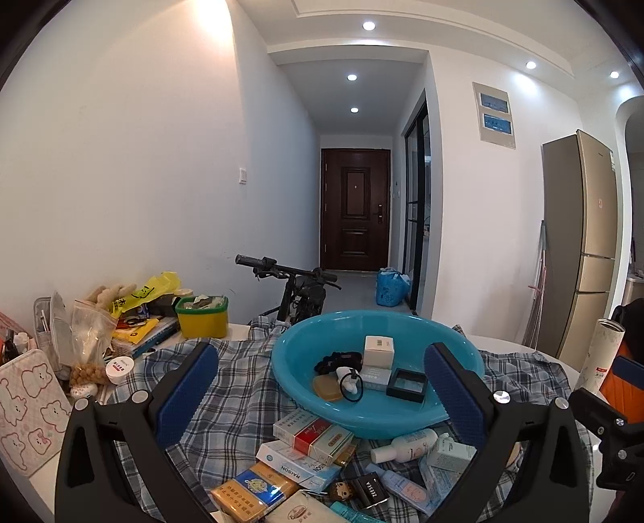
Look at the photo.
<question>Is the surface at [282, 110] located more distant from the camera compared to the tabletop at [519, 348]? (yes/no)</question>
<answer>yes</answer>
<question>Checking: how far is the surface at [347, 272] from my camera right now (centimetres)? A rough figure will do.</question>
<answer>436 cm</answer>
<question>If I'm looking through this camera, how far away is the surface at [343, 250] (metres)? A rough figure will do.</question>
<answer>4.36 m</answer>
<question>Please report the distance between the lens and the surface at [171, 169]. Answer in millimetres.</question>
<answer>764 mm</answer>
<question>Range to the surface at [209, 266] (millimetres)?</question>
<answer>1116 mm</answer>
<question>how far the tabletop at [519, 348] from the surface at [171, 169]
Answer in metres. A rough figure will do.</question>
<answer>1.29 m</answer>
